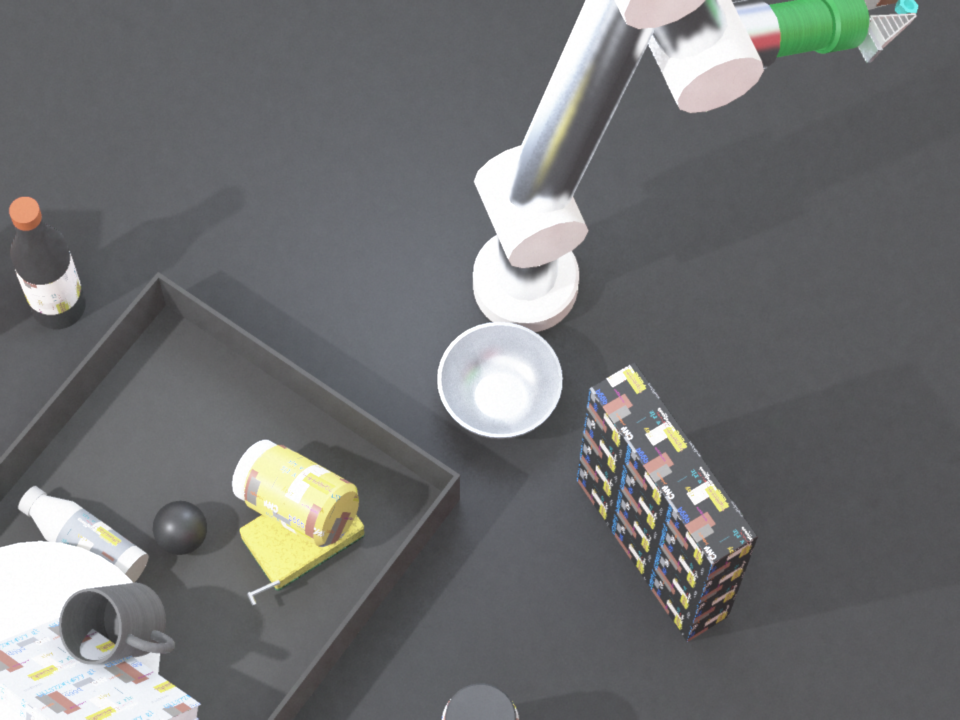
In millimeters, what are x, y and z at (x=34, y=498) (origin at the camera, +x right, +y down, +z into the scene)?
(-467, 145, 2491)

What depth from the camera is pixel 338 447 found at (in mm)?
2560

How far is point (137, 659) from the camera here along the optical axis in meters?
2.412

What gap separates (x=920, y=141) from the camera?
8.923 feet

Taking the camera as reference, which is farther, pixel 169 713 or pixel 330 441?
pixel 330 441

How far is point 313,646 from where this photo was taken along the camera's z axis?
2472 millimetres

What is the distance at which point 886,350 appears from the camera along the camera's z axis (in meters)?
2.616

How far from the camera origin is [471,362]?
8.494 ft

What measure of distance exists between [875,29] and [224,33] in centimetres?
81.5

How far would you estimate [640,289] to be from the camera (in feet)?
8.667

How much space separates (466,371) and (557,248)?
0.204 m

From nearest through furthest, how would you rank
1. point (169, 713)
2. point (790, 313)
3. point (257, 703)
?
point (169, 713)
point (257, 703)
point (790, 313)

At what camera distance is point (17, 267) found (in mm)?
2489

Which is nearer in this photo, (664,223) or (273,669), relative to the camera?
(273,669)

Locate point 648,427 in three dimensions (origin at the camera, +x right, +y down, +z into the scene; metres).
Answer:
(0.163, 0.065, 2.299)

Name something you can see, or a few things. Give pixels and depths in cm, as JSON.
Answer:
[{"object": "bottle", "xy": [82, 531], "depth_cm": 246.8}, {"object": "mug", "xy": [116, 621], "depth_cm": 241.3}]

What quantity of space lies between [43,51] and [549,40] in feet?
1.923

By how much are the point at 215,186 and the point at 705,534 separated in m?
0.760
